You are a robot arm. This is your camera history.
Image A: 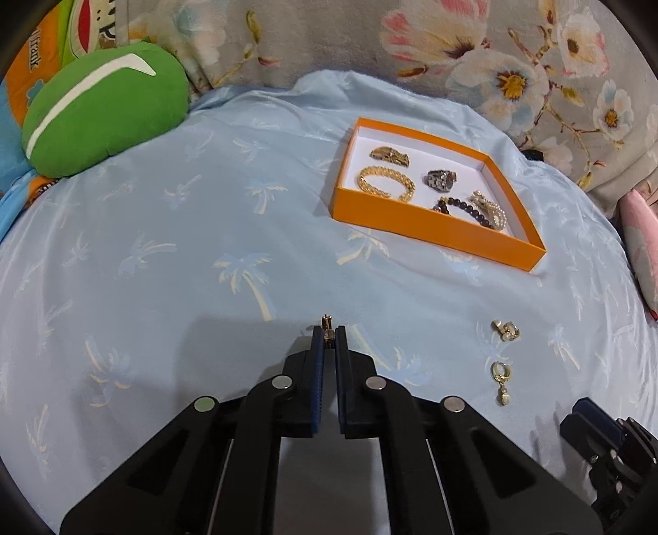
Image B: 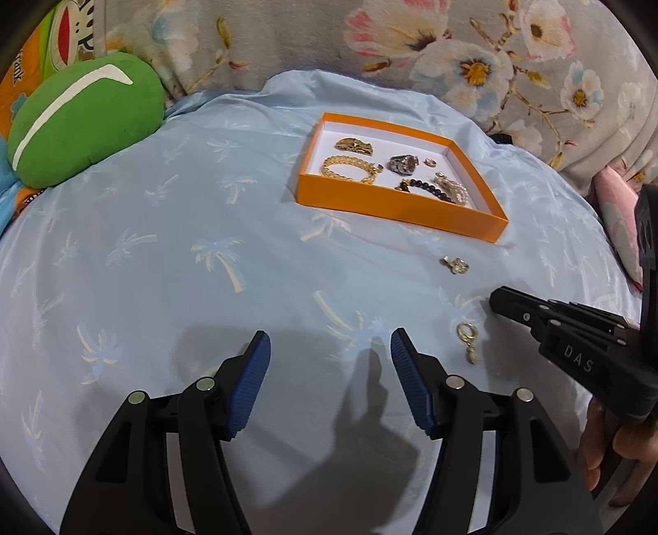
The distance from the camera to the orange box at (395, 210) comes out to 20.9 cm.
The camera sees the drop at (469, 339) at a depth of 14.5 cm.
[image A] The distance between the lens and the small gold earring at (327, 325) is 12.9 cm.
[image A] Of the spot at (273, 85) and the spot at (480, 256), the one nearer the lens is the spot at (480, 256).
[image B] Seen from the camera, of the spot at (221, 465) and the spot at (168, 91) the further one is the spot at (168, 91).
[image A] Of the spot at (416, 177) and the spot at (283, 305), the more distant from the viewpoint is the spot at (416, 177).
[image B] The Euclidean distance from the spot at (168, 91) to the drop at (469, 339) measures 63.8 cm.
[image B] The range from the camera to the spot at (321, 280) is 16.3 cm.
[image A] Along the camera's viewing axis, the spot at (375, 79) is 32.5 cm out.
